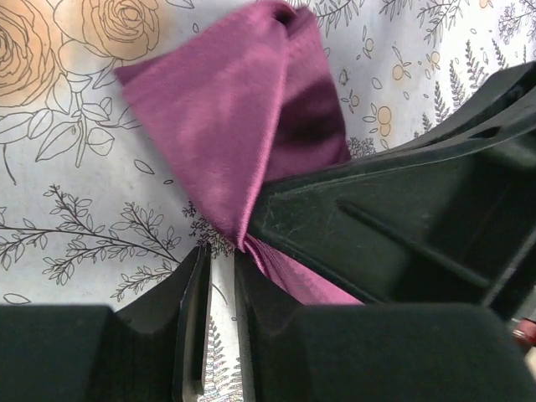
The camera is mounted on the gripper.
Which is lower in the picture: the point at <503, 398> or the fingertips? the point at <503, 398>
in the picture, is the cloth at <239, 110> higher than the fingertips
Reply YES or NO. YES
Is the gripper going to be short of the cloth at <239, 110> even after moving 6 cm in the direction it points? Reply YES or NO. NO
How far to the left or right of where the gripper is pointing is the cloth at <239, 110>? 0.7 cm right
